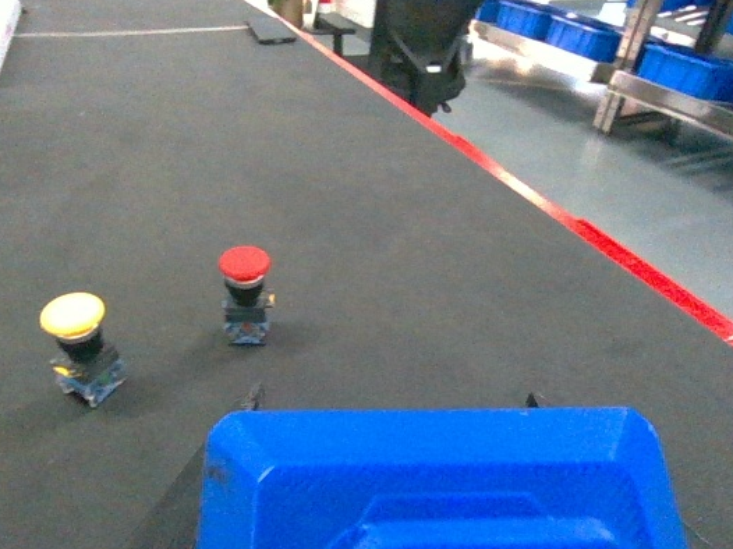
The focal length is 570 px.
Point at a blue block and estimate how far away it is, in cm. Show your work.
Location: (443, 519)
Edges: (201, 510), (677, 510)
Size in pixels = 677 - 201 = 476 px
Physical size ~ 5.8 cm
Depth = focal length * physical size / size in pixels = 570 * 5.8 / 476 = 6.9 cm
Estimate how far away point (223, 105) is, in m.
0.923
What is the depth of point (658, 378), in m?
0.472
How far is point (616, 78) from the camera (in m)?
2.861
